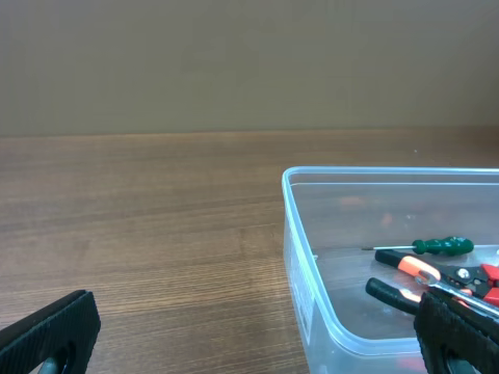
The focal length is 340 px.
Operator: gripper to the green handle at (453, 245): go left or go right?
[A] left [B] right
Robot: B
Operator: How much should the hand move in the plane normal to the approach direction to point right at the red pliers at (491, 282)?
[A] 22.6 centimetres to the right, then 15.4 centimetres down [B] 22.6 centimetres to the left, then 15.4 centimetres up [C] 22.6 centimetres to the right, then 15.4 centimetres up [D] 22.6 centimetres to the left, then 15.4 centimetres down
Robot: A
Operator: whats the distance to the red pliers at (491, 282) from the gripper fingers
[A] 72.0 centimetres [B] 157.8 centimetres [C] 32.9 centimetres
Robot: C
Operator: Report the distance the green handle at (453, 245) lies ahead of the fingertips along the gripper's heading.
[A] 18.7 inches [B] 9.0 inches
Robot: B
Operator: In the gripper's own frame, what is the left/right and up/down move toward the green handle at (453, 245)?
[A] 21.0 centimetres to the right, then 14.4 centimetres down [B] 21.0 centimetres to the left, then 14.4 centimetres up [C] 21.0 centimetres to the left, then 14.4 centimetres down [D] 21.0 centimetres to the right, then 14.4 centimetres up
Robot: A
